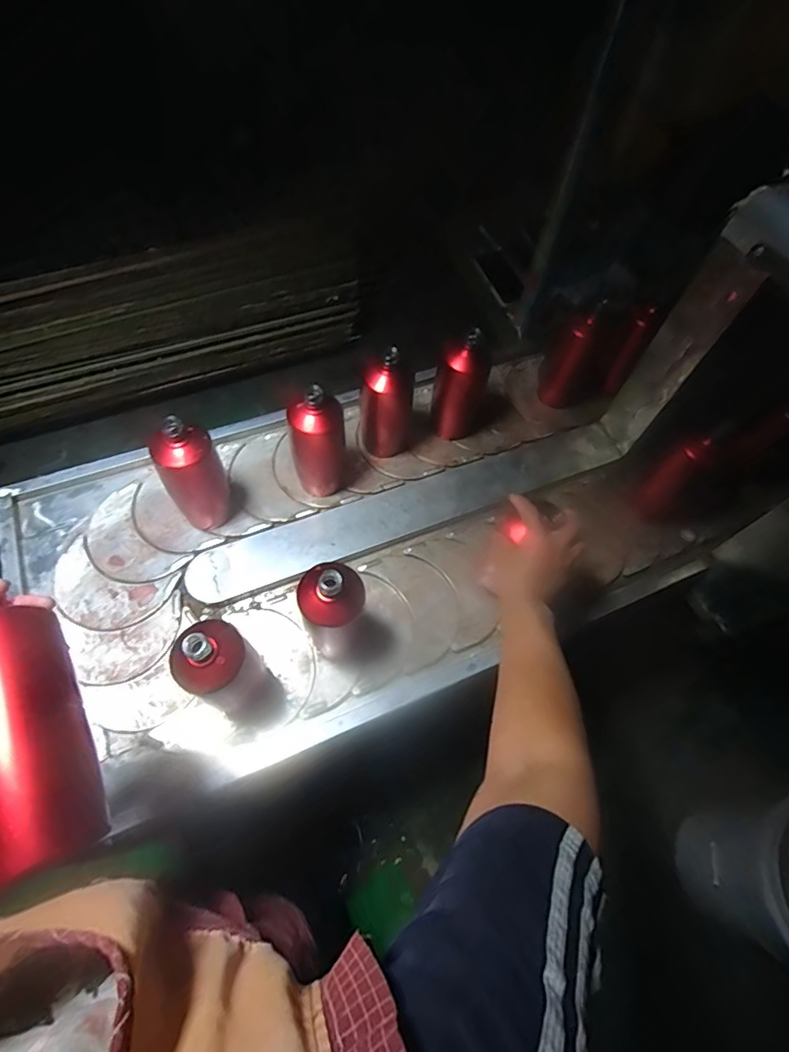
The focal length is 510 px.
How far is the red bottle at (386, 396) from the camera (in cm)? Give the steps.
Edges: (391, 347), (382, 458)
True size ≈ 18.3 cm
Size in the image = √((391 − 382)² + (458 − 347)²) = 111 px
Depth = focal length × true size / size in the image = 510 × 18.3 / 111 = 84.1 cm
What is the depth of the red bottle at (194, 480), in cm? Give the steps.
Edges: (165, 418), (220, 527)
True size ≈ 17.7 cm
Size in the image = √((220 − 165)² + (527 − 418)²) = 122 px
Depth = focal length × true size / size in the image = 510 × 17.7 / 122 = 74.0 cm
